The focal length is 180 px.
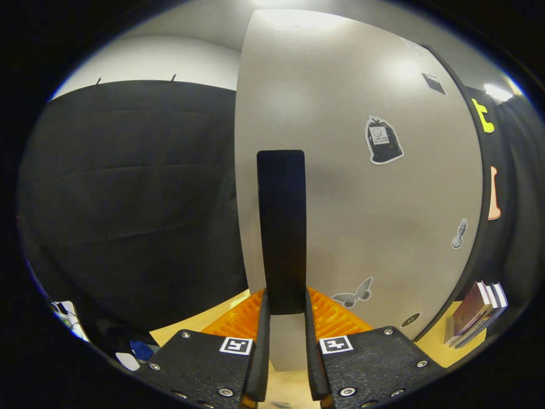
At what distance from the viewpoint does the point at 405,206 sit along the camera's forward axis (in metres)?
0.16

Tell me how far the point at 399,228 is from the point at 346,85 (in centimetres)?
20.2

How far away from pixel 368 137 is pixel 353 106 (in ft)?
0.15

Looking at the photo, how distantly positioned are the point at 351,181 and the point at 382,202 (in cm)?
4.3

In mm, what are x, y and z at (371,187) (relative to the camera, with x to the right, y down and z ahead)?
(99, -20, 164)

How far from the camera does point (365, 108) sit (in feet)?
0.52

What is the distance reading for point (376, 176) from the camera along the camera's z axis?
16.3cm

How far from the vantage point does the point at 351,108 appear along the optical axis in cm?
16.0

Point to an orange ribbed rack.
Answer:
(239, 318)

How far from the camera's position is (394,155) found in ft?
0.52

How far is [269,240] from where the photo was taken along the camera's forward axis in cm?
13.3

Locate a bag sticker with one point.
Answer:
[383,140]

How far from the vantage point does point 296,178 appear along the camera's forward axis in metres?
0.13

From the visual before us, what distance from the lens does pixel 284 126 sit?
165 mm

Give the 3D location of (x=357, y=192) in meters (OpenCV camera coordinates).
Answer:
(0.083, -0.013, 0.166)

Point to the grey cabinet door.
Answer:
[376,227]

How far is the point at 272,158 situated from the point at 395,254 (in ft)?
0.58
